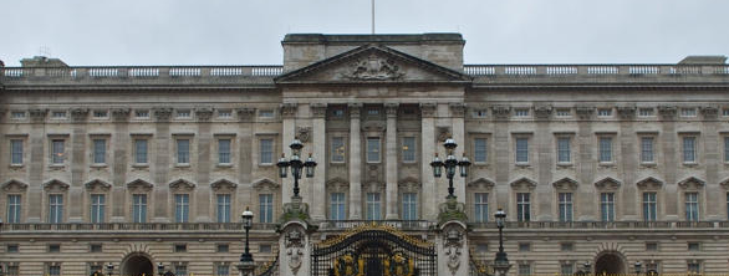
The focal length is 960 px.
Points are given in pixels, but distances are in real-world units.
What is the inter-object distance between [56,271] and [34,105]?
430 inches

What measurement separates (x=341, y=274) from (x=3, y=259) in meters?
34.4

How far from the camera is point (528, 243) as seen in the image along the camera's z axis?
199ft

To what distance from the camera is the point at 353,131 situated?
197 feet

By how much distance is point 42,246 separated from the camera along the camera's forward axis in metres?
61.1

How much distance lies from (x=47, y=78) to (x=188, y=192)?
1186 cm

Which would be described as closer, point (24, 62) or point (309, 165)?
point (309, 165)

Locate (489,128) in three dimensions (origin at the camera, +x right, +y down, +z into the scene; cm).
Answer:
(808, -60, 6182)

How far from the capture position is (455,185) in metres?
59.2

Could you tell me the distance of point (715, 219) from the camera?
6098 centimetres

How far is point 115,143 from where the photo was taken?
6219cm

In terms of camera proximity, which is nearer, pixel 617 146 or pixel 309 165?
pixel 309 165

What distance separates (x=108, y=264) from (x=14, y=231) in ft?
21.1

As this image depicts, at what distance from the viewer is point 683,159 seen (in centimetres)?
6185

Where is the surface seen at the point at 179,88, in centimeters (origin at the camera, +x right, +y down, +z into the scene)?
(-1190, -317, 6195)

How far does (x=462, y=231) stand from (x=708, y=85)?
33435mm

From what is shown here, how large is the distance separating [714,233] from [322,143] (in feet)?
83.5

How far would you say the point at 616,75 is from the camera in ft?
205

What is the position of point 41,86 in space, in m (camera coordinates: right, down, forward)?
(-20.80, -3.33, 62.06)

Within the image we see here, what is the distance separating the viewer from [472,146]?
6173cm

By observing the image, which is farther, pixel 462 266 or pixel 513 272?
pixel 513 272
